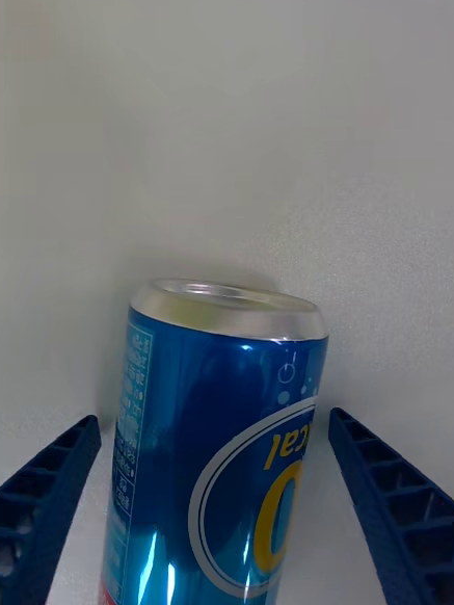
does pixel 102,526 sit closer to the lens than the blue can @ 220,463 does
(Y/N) N
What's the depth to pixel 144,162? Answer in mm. Approximately 127 mm
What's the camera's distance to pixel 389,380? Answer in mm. Approximately 134 mm
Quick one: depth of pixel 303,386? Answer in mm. Approximately 94 mm
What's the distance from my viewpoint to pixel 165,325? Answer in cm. Approximately 8.9 cm
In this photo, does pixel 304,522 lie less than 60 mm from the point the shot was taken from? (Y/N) N
